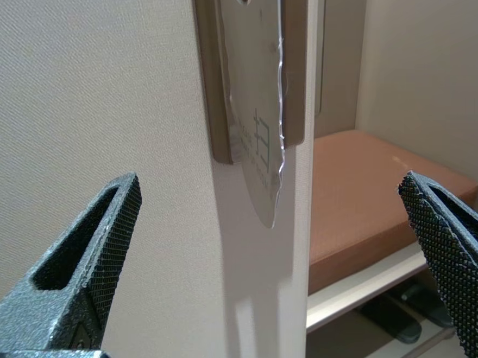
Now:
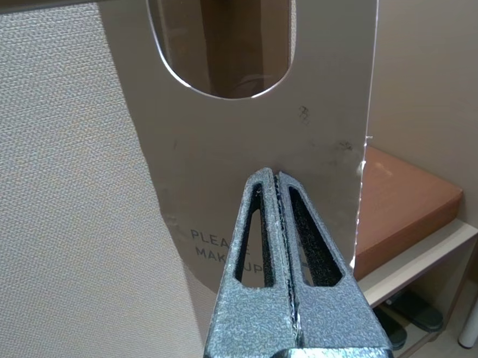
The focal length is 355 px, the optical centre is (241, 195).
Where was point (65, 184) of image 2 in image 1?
[124, 98]
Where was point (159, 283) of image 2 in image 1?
[190, 205]
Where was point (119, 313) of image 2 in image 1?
[155, 226]
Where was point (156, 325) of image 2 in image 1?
[185, 246]
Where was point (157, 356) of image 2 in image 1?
[184, 277]
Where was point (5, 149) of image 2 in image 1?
[83, 61]
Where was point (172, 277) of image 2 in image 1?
[201, 201]
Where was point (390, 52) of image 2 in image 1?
[407, 51]
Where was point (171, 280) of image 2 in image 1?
[200, 204]
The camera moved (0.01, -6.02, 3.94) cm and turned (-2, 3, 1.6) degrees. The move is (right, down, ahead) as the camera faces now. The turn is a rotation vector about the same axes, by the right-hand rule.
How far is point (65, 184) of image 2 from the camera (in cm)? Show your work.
In image 1: (124, 98)
Lens distortion: small
Without the rotation = (124, 98) rotated by (2, -3, -1.6) degrees = (99, 86)
Disparity in y = 86 − 184 = -98 px
Pixels from centre = 86 − 195 = -109 px
Depth = (focal length × move down − pixels from centre × move ahead) ÷ disparity = (355 × (-6.02) − (-109) × 3.94) ÷ (-98) = (-2137.1 − (-429.46)) ÷ (-98) = -1707.64 ÷ (-98) = 17.4 cm
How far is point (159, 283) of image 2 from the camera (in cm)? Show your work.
In image 1: (190, 205)
Lens distortion: small
Without the rotation = (190, 205) rotated by (2, -3, -1.6) degrees = (171, 194)
Disparity in y = 194 − 283 = -89 px
Pixels from centre = 194 − 195 = -1 px
Depth = (focal length × move down − pixels from centre × move ahead) ÷ disparity = (355 × (-6.02) − (-1) × 3.94) ÷ (-89) = (-2137.1 − (-3.94)) ÷ (-89) = -2133.16 ÷ (-89) = 24.0 cm
